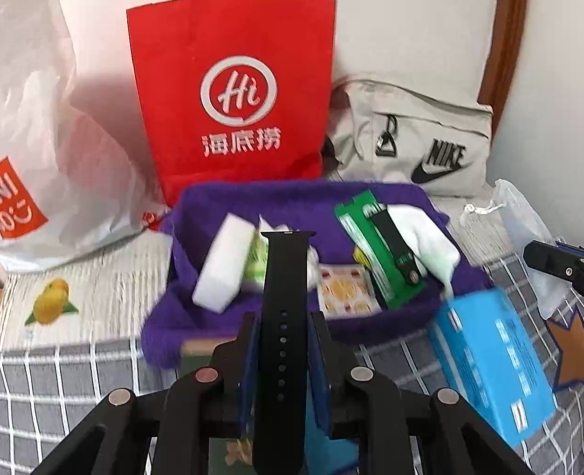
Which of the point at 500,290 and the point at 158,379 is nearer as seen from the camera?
the point at 158,379

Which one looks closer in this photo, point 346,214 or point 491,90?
point 346,214

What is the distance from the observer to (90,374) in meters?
0.19

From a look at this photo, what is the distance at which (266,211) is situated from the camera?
0.37m

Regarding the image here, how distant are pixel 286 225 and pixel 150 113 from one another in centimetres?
21.6

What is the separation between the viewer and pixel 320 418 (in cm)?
7.4

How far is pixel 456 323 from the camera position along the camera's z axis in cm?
21.9

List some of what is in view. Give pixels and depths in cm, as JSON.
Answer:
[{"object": "bright blue tissue pack", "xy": [491, 357], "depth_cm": 18.8}, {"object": "white foam block", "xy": [221, 268], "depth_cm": 23.5}, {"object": "purple fluffy cloth tray", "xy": [211, 207], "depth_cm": 35.7}, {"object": "black rubber watch strap", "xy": [282, 296], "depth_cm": 13.1}, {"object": "white folded cloth", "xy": [432, 240], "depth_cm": 28.3}, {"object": "red paper shopping bag", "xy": [235, 96], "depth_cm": 29.1}]

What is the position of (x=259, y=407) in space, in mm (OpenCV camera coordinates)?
(-13, 67, 99)

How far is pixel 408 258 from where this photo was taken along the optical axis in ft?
0.97

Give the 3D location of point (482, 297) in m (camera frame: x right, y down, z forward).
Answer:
(0.187, 0.057, 0.231)

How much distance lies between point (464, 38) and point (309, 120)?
1.548ft

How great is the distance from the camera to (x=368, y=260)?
294mm

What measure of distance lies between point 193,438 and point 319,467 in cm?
18.7

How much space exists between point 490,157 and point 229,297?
74.5 cm

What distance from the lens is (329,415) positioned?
6.7 centimetres

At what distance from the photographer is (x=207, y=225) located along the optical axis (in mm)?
345

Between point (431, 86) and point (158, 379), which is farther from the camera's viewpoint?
point (431, 86)
